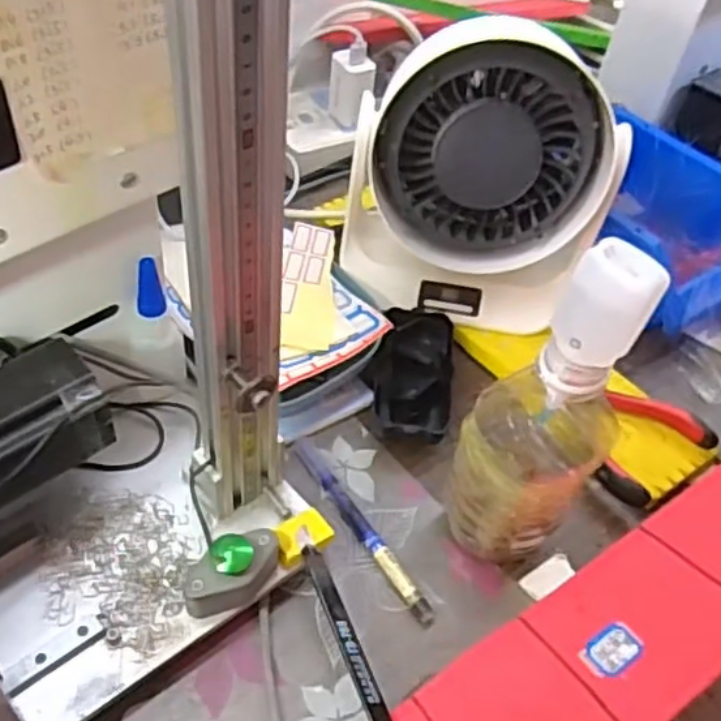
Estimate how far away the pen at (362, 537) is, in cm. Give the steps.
Edges: (298, 442), (431, 623)
Physical size across the view ≈ 13.9 cm
Apparent size = √((431 − 298)² + (623 − 442)²) = 225 px
Focal length ≈ 810 px
Depth = focal length × physical size ÷ apparent size = 810 × 13.9 ÷ 225 = 50.0 cm
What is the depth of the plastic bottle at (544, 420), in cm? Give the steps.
Edges: (661, 264), (462, 547)
Physical size across the view ≈ 17.7 cm
Apparent size = √((661 − 462)² + (547 − 264)²) = 346 px
Depth = focal length × physical size ÷ apparent size = 810 × 17.7 ÷ 346 = 41.4 cm
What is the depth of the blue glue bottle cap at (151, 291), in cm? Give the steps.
Edges: (151, 256), (151, 319)
Physical size across the view ≈ 3.8 cm
Apparent size = 319 − 256 = 63 px
Depth = focal length × physical size ÷ apparent size = 810 × 3.8 ÷ 63 = 48.9 cm
